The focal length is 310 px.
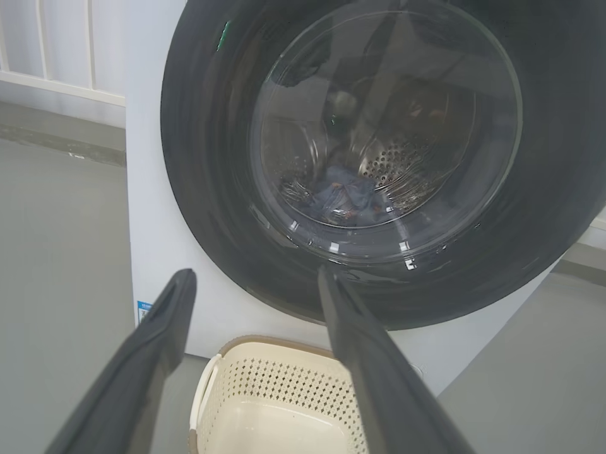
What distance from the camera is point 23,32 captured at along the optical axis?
32.69 inches

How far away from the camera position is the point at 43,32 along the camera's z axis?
0.832m

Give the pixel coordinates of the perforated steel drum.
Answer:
(399, 160)

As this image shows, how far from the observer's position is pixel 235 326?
1.674 feet

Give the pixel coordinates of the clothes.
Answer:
(345, 195)

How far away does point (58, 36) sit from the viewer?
0.845 metres

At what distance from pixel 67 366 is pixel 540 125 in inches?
29.01

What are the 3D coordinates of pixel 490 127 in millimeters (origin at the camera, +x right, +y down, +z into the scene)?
(198, -106, 346)

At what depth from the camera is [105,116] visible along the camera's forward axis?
1.047 metres

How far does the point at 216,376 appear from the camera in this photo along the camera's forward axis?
0.433 metres

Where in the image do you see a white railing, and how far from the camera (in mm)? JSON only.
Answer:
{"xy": [43, 82], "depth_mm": 906}

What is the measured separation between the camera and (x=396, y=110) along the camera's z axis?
1.215 feet

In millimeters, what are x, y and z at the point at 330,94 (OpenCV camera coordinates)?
(31, -151, 357)

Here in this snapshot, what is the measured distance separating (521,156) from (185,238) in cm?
40.8

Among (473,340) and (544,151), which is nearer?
(544,151)

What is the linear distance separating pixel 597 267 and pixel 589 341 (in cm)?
37.0

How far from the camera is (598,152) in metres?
0.311

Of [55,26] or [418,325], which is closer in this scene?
[418,325]

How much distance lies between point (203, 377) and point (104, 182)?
2.869 feet

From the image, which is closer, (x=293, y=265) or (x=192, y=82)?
(x=192, y=82)
